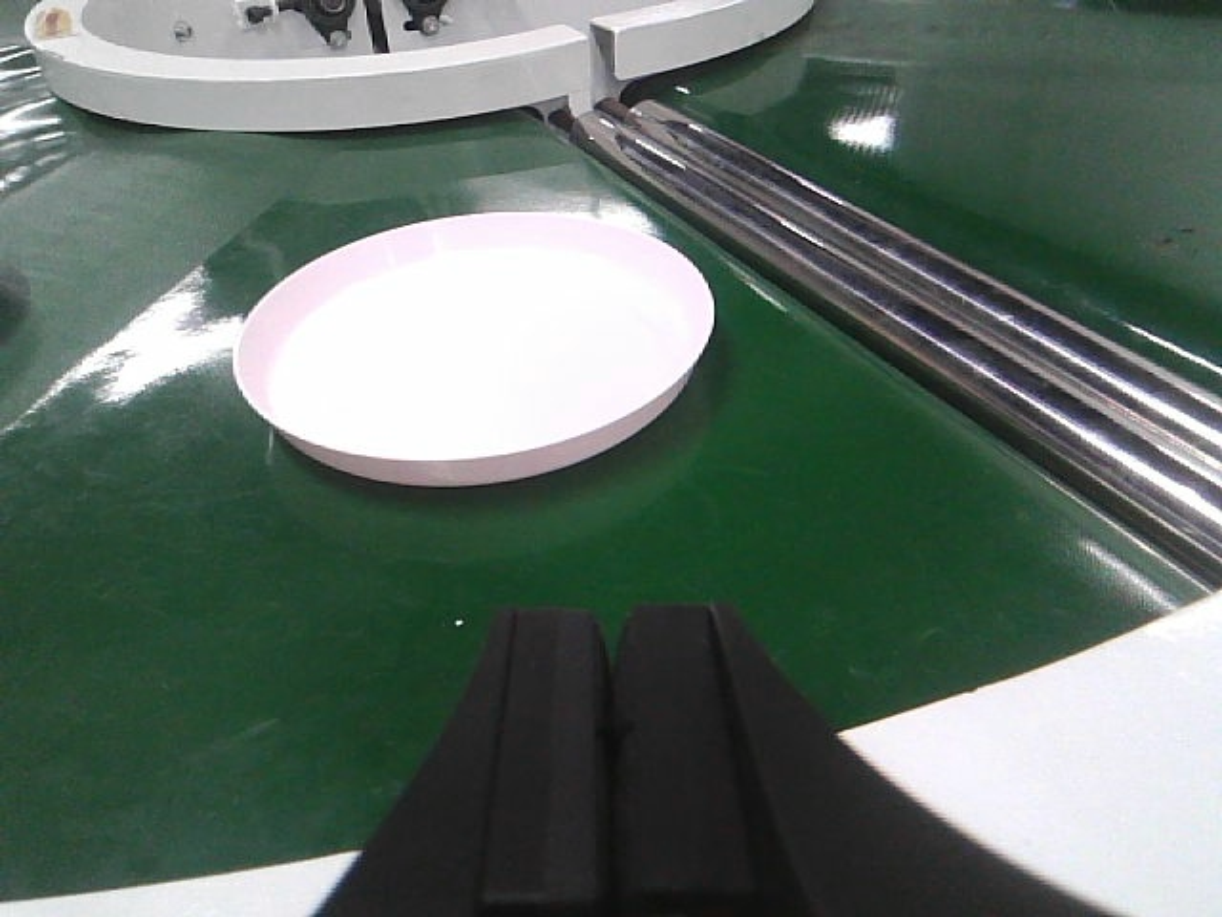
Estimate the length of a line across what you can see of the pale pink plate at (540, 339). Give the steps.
True size ≈ 17.8 cm
Edge pixels: (238, 383), (712, 315)
Size in pixels = √((712 - 238)² + (383 - 315)²) = 479 px
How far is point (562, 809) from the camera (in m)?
0.079
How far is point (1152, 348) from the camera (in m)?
0.376
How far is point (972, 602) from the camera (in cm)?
27.8
